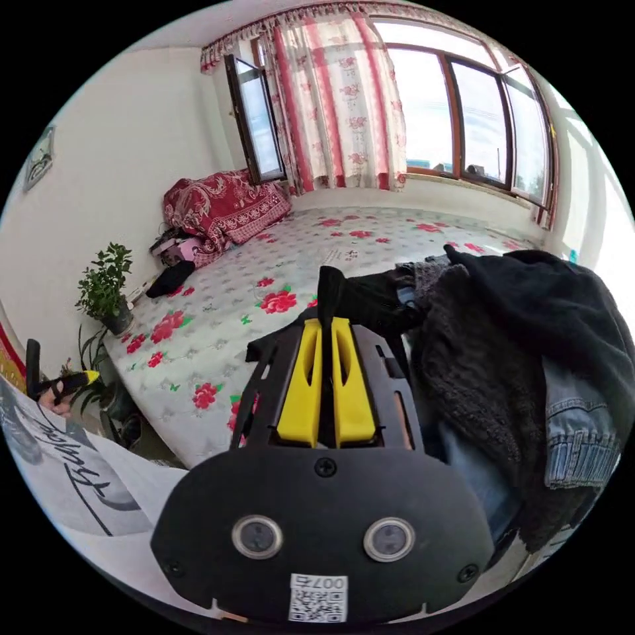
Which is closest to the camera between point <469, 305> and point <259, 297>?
Point <469, 305>.

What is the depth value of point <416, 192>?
About 49.0 inches.

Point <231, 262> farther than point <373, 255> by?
About 7.9 inches.

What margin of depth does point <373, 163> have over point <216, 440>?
About 31.8 inches.

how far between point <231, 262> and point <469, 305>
About 47.2 inches.

